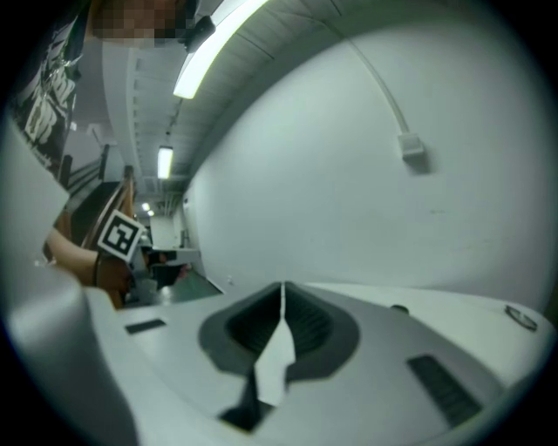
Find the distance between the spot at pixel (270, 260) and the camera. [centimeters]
about 94.5 centimeters

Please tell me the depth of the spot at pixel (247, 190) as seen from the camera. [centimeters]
about 106.8 centimeters

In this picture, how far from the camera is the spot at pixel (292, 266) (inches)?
about 31.8 inches

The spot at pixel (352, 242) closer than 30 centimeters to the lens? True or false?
false

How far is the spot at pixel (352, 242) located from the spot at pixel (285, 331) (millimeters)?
about 458 millimeters

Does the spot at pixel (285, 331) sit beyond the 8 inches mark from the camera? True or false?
true

